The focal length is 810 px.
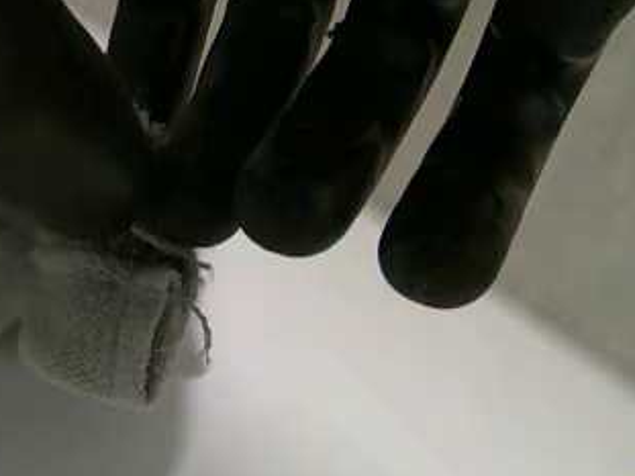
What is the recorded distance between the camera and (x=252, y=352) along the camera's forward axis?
41.3cm

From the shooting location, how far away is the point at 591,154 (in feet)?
1.99

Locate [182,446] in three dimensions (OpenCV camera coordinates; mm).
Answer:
(-57, 88, 331)

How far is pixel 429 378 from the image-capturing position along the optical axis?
19.03 inches

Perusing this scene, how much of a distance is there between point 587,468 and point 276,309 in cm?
20.1

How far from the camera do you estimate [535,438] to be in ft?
1.58

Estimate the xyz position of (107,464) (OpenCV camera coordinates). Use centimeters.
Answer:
(-8.2, 8.9, 30.2)

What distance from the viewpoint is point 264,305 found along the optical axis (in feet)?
1.50

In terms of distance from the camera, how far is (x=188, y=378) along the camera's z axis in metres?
0.37

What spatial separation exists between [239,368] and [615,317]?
335 mm

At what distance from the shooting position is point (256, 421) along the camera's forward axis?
369mm

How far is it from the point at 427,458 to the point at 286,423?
7.9 cm

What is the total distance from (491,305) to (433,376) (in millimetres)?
154

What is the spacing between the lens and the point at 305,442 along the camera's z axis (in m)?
0.37

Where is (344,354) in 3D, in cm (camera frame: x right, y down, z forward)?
(1.4, 6.6, 45.7)

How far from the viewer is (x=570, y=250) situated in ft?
2.04
